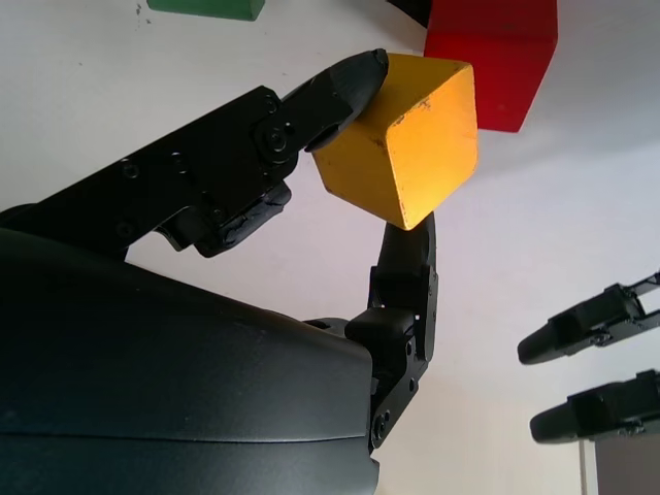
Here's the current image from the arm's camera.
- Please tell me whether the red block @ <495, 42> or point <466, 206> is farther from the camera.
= point <466, 206>
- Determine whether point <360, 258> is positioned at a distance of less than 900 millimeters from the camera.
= Yes
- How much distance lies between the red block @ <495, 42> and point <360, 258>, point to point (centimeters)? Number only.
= 29.0
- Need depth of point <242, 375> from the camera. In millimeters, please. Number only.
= 66
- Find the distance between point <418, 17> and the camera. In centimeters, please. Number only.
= 19.5
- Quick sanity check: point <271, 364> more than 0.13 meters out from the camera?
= No
